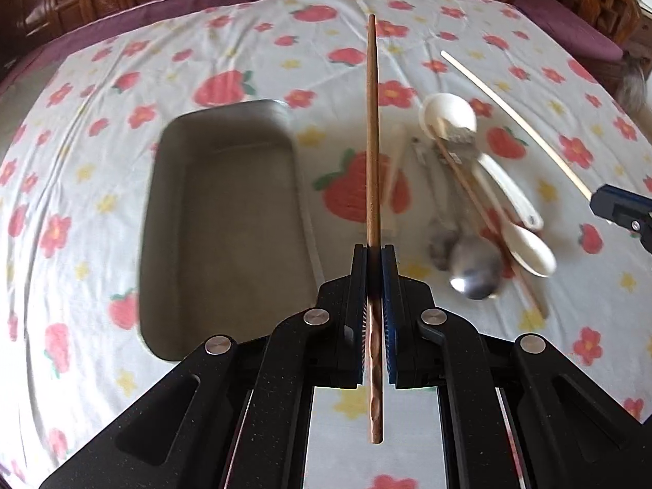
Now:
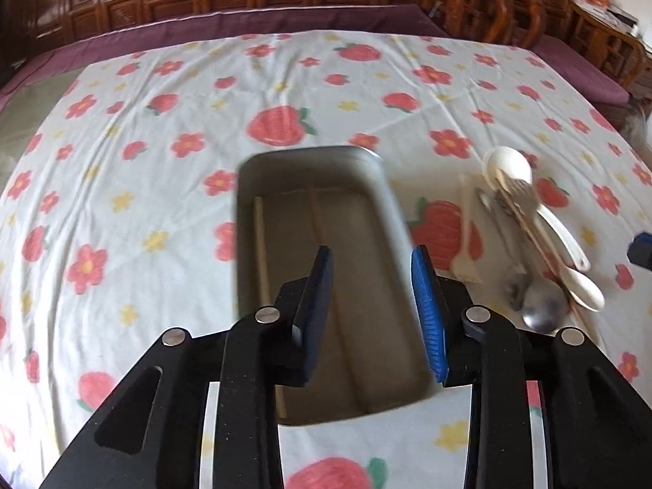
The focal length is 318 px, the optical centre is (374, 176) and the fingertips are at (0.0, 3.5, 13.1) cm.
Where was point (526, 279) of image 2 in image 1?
[455, 235]
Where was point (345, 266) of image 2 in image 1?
[259, 218]
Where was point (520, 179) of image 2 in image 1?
[463, 128]
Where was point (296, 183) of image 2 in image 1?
[225, 141]
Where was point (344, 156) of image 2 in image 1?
[262, 110]
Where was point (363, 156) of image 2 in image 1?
[279, 109]
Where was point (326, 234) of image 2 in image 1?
[247, 188]
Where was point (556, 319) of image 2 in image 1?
[495, 283]
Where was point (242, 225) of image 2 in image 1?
[169, 182]
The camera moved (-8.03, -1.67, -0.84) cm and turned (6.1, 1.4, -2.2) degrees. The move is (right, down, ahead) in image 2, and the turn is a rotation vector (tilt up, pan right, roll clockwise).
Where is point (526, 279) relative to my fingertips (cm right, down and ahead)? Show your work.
Same point in image 1: (455, 235)
Lens distortion: too large to triangulate
Estimated depth ≈ 26.2 cm
Right of the camera ≈ 14.2 cm
Down from the camera ≈ 9.7 cm
From the fingertips = (right, down, depth) - fingertips = (14.2, 9.7, 26.2) - (0.0, 3.5, 13.1) = (14.2, 6.2, 13.1) cm
Would closing now pinch that exact spot? no
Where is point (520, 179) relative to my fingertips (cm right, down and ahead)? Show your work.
Same point in image 1: (463, 128)
Lens distortion: too large to triangulate
Estimated depth ≈ 33.5 cm
Right of the camera ≈ 16.6 cm
Down from the camera ≈ 0.4 cm
From the fingertips = (right, down, depth) - fingertips = (16.6, 0.4, 33.5) - (0.0, 3.5, 13.1) = (16.6, -3.1, 20.4) cm
Would closing now pinch that exact spot? no
